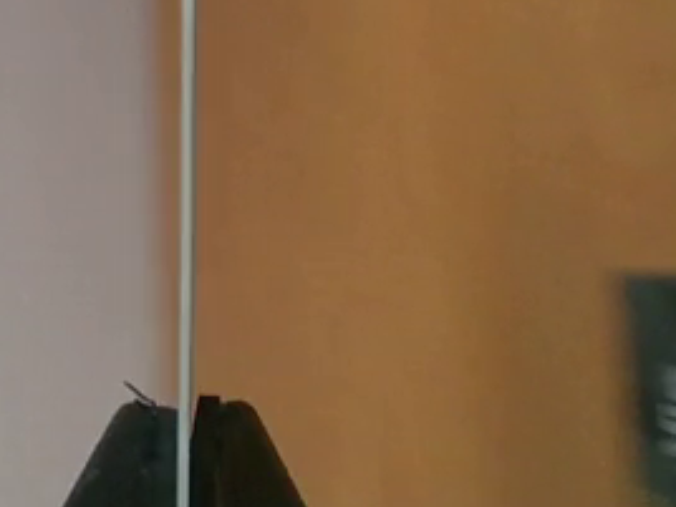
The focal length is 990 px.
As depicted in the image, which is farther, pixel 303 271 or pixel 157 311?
pixel 157 311

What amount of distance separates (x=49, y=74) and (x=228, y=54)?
0.13 metres

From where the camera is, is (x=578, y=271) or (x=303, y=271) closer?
(x=578, y=271)

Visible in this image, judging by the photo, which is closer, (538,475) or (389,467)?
(538,475)

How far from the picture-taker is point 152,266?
0.61m

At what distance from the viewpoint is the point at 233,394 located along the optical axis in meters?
0.53

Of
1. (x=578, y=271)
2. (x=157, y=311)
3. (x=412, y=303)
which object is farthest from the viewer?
(x=157, y=311)

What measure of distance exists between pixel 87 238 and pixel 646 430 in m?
0.37

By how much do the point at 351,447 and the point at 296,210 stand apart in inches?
4.27

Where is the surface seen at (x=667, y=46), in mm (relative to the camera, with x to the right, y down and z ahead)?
(96, -62, 304)

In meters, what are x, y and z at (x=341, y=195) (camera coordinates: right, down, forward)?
(0.001, -0.026, 0.442)

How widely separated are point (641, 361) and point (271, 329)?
0.21 m

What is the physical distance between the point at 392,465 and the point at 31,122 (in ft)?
0.99

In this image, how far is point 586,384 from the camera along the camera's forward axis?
34.0cm

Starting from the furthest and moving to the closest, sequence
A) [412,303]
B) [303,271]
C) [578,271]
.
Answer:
[303,271] > [412,303] > [578,271]

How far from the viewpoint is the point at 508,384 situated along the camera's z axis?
1.208 ft

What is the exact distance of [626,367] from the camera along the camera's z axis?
0.33 m

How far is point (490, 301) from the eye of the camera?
372 mm

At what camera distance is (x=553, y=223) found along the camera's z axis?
1.132 feet

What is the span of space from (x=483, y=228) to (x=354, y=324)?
9.1cm

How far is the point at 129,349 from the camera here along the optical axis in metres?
0.61

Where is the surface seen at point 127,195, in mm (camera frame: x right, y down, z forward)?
(-132, -36, 611)

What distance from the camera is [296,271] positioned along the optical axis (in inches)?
18.69
